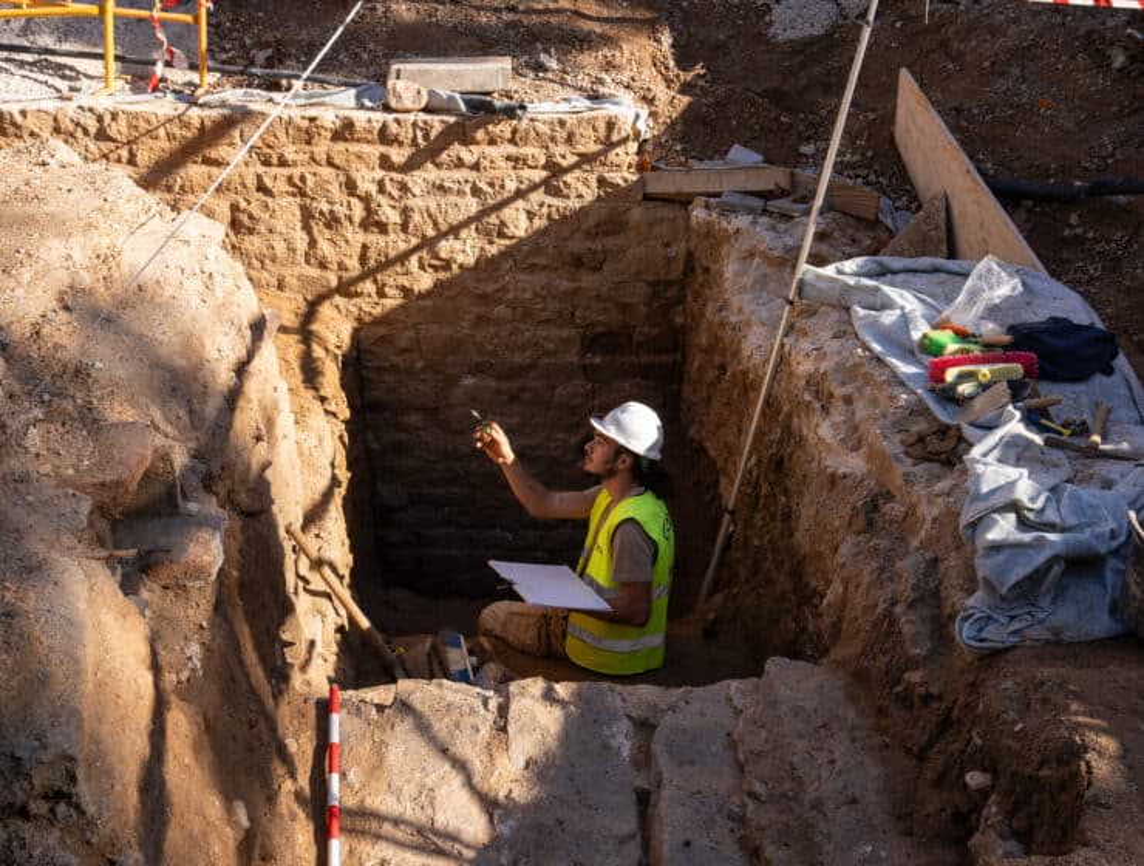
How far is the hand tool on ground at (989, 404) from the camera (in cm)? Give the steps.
Endpoints: (962, 425), (1011, 390)
Physical size ≈ 24.1 cm
Size in the image = √((1011 - 962)² + (425 - 390)²) = 60 px
Focal length ≈ 1230 px
Depth = focal length · physical size / size in the image = 1230 · 24.1 / 60 = 494.1 cm
